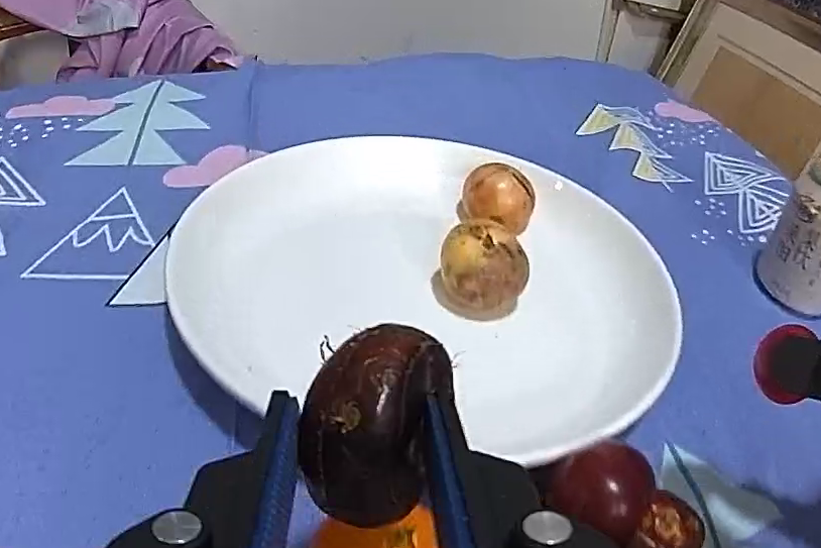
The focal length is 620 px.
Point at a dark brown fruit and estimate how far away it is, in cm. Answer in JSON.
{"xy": [359, 447], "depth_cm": 10.8}
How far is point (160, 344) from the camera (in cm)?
28.5
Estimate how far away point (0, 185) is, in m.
0.383
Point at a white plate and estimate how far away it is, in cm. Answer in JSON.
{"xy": [309, 246], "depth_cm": 34.6}
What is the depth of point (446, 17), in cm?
137.3
